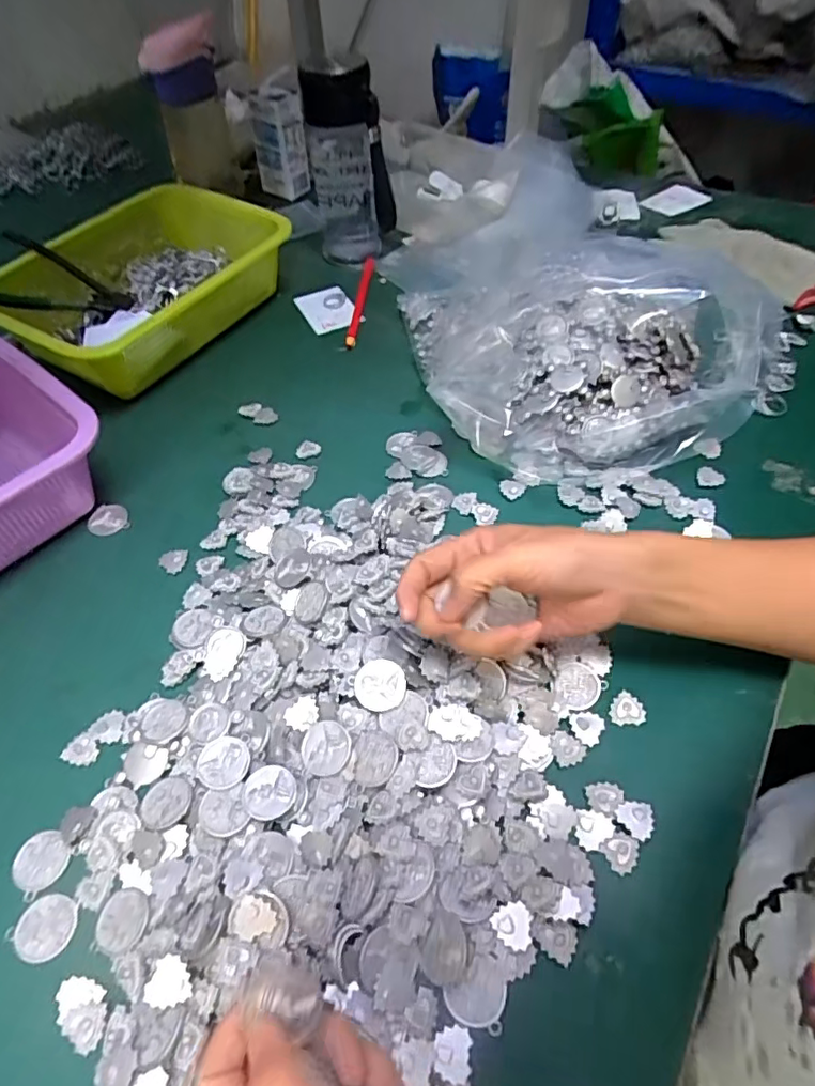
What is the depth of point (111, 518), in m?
0.477
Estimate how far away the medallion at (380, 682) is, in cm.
36.1
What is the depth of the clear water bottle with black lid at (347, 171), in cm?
67.0
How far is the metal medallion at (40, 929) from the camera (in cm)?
31.0
